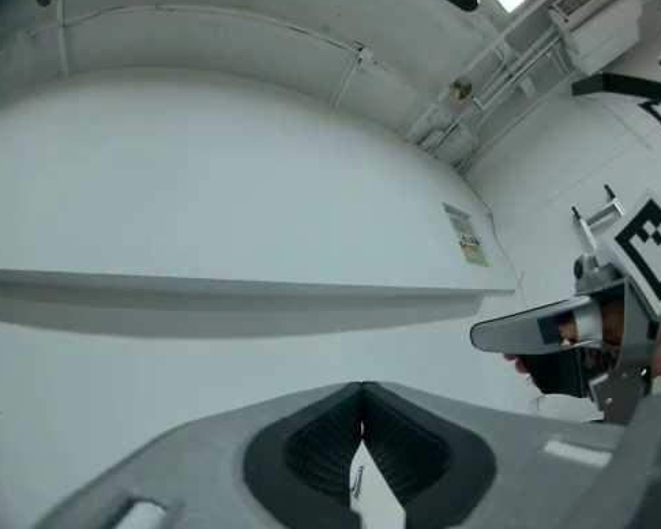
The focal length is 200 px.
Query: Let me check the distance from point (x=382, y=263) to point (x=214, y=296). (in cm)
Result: 66.7 centimeters
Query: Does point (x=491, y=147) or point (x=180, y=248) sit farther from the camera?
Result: Point (x=491, y=147)
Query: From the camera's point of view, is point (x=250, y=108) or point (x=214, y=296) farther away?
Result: Point (x=250, y=108)
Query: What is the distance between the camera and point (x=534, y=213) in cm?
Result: 144.6 centimeters
